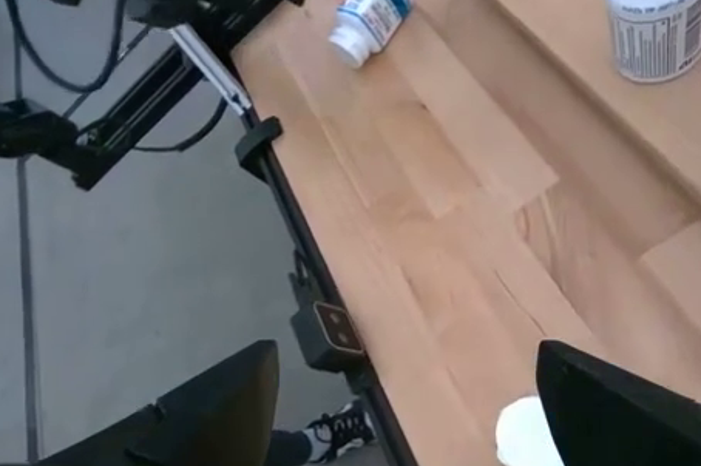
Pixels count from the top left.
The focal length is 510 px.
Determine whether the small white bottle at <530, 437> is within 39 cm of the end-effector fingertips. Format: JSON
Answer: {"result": true}
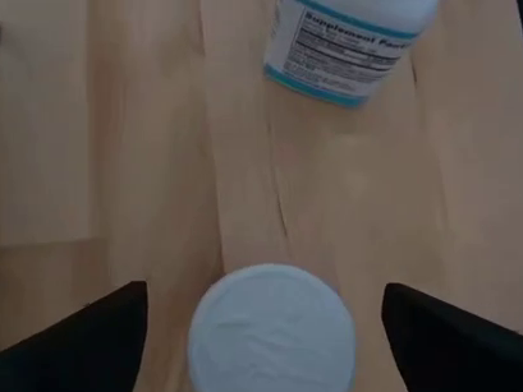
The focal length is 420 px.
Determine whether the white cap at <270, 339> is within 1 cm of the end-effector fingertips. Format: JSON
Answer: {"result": false}
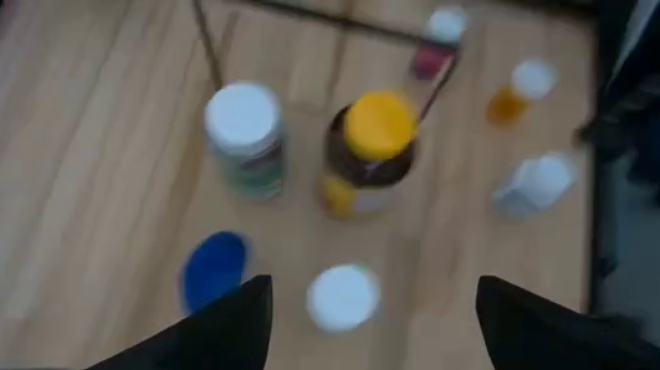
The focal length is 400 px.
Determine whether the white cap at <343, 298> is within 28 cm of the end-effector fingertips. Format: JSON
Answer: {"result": true}
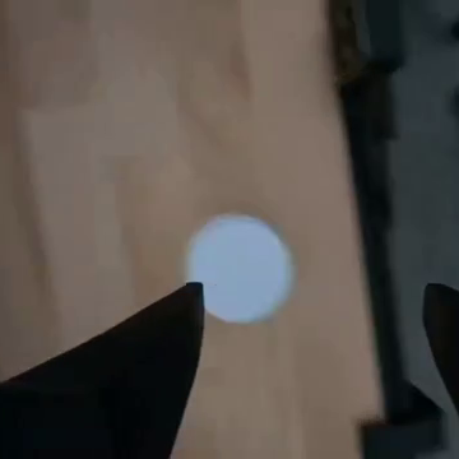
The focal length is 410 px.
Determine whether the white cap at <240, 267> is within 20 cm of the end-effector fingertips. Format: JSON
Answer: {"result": true}
